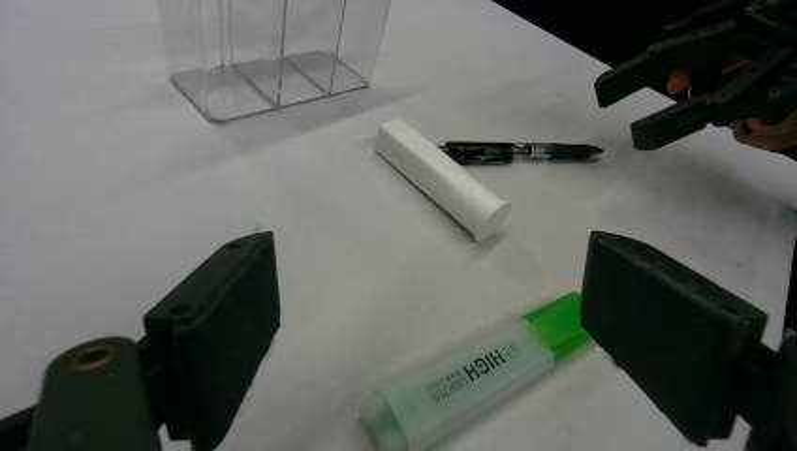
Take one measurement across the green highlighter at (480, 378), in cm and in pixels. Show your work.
Physical span ~ 2.5 cm
Opposite edges: (462, 342), (493, 404)
Apparent span = sqrt((493 - 462)**2 + (404 - 342)**2) = 69 px
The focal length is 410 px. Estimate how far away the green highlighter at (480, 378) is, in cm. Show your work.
Distance = focal length * physical span / apparent span = 410 * 2.5 / 69 = 14.9 cm
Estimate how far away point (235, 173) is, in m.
0.21
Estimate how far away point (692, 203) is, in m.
0.32
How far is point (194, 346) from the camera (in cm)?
6.3
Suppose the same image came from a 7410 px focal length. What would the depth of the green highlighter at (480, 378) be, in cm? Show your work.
Distance = focal length * physical span / apparent span = 7410 * 2.5 / 69 = 268.5 cm
